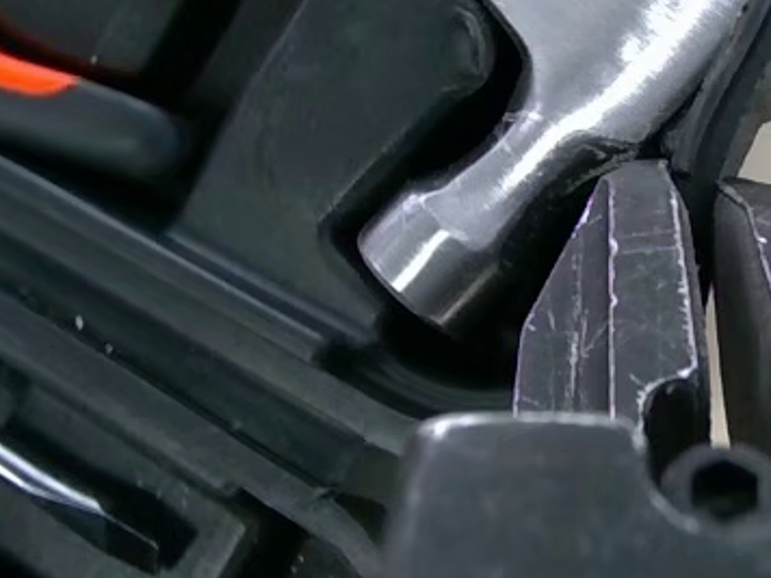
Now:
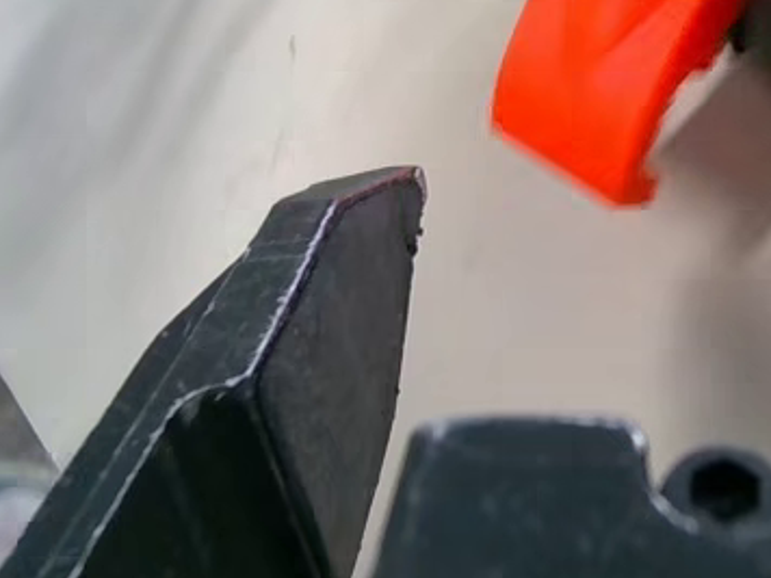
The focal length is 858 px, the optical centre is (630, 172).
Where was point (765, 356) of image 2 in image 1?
out of view
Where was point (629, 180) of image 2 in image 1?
out of view
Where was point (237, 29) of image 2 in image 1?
out of view
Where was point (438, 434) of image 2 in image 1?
on the gripper
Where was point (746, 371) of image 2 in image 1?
out of view
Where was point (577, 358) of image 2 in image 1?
out of view
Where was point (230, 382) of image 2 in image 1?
on the gripper
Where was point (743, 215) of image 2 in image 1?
out of view
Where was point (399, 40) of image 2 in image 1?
out of view
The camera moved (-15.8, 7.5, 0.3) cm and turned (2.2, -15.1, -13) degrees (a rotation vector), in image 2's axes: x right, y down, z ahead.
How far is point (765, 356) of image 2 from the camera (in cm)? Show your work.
Match in image 1: out of view, so can't triangulate
Depth by eye ≈ 13.8 cm
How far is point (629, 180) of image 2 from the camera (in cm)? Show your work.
Match in image 1: out of view, so can't triangulate
Depth by eye ≈ 11.9 cm
